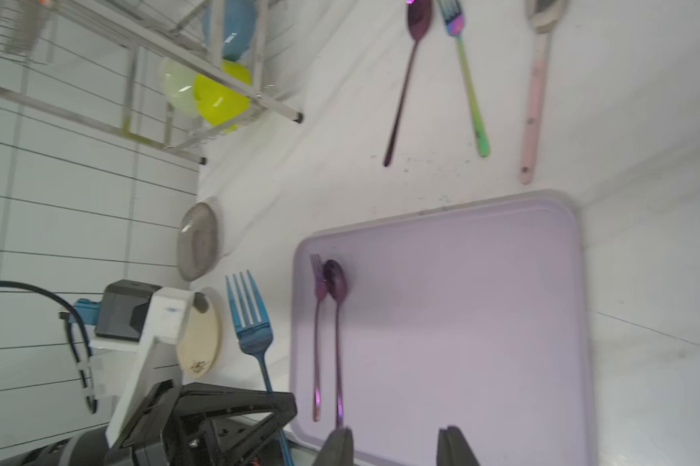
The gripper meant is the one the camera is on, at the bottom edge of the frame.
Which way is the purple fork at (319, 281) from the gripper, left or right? left
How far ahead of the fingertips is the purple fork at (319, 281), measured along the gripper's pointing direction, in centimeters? 35.0
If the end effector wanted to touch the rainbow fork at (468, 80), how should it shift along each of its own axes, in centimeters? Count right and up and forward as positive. 7.7, 8.5, 37.3
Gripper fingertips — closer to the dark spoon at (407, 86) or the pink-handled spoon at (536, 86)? pink-handled spoon
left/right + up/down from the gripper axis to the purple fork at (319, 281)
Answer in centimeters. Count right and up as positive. -11.9, -15.8
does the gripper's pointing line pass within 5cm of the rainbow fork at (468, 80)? No.
